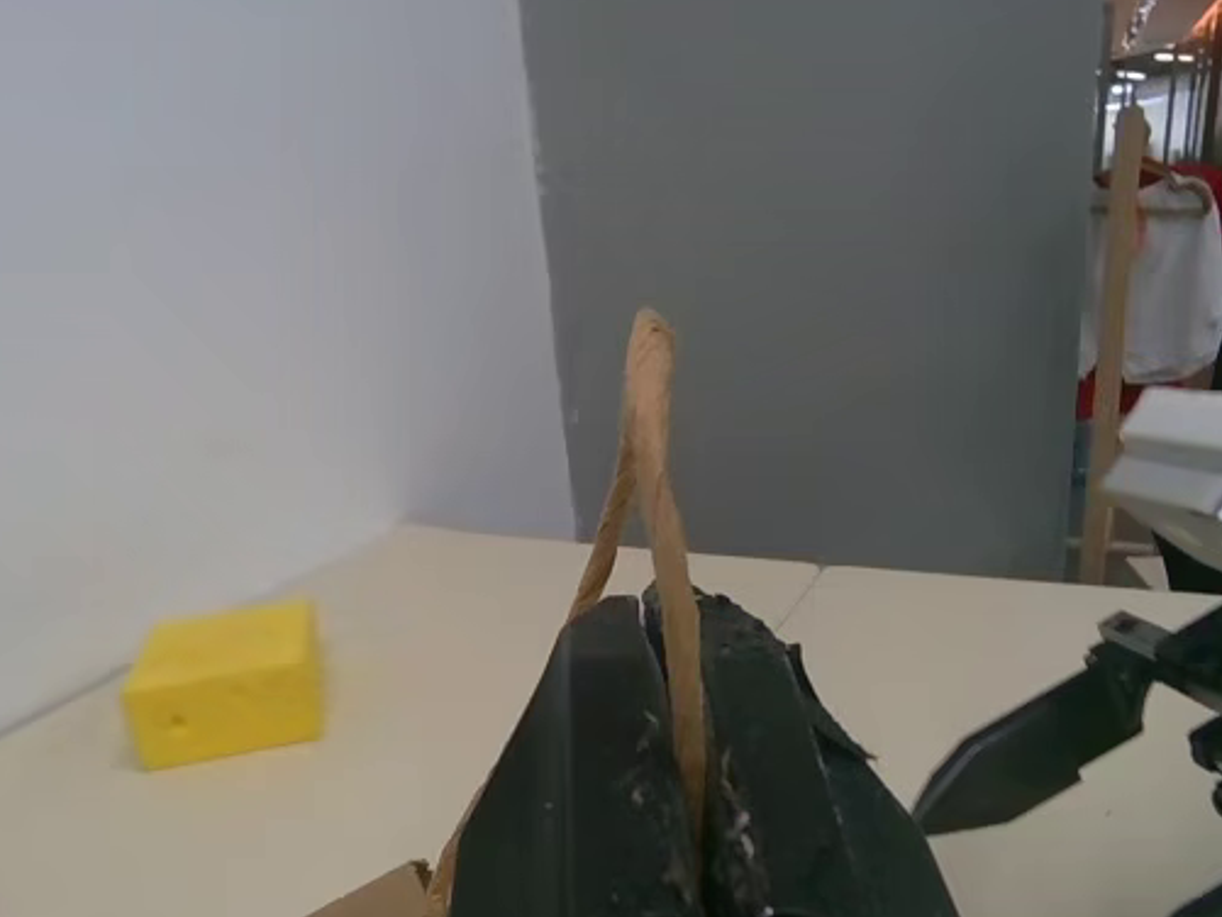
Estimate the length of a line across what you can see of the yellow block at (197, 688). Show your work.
True span: about 10.1 cm
Edges: (125, 702), (317, 666)
Span in pixels = sqrt((317 - 125)^2 + (702 - 666)^2) = 195 px
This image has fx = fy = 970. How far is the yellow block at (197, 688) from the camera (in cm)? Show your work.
Distance = focal length * true span / span in pixels = 970 * 10.1 / 195 = 50.2 cm
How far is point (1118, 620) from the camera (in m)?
0.249
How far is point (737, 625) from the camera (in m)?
0.078
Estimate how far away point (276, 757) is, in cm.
52.1
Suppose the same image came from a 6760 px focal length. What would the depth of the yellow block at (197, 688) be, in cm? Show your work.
Distance = focal length * true span / span in pixels = 6760 * 10.1 / 195 = 350.1 cm
